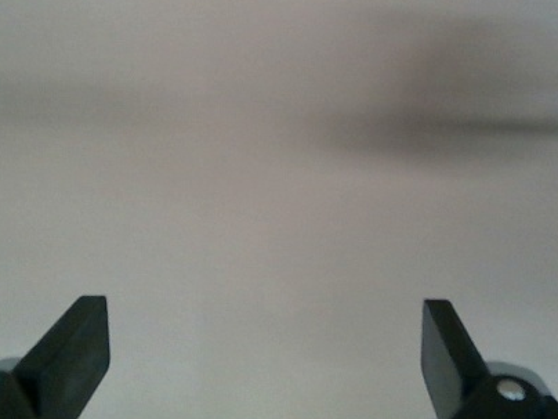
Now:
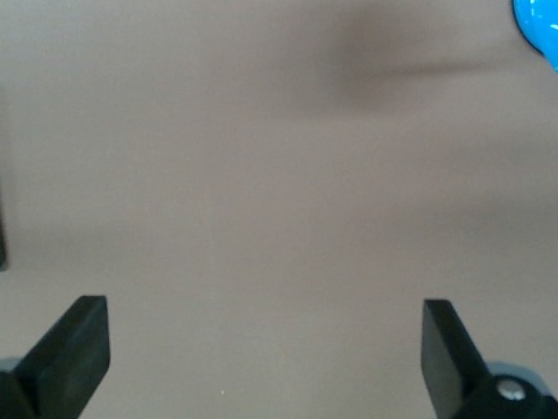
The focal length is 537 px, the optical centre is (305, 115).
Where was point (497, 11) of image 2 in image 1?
out of view
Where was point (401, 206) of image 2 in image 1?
[446, 279]
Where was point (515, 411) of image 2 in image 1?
on the gripper
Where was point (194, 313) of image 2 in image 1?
[171, 362]
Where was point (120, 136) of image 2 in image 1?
[87, 160]
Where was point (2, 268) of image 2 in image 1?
out of view
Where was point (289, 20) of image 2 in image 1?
[342, 33]
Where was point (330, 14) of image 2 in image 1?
[403, 33]
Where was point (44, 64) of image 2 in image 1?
out of view
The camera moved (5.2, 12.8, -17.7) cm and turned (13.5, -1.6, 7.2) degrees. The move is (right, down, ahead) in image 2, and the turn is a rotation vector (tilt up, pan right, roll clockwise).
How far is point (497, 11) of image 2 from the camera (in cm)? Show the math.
Same point in image 1: out of view, so can't triangulate
Depth by eye ≈ 56.1 cm
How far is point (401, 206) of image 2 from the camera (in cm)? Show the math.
Same point in image 1: (446, 279)
Lens distortion: small
Without the rotation = (446, 279) rotated by (-13.5, 1.6, -7.2) degrees = (508, 410)
Disparity in y = 410 − 206 = 204 px
Pixels from centre = 410 − 115 = 295 px
Depth = (focal length × move down − pixels from centre × move ahead) / disparity = (537 × 12.8 − 295 × (-17.7)) / 204 = (6873.6 − (-5221.5)) / 204 = 12095.1 / 204 = 59.3 cm
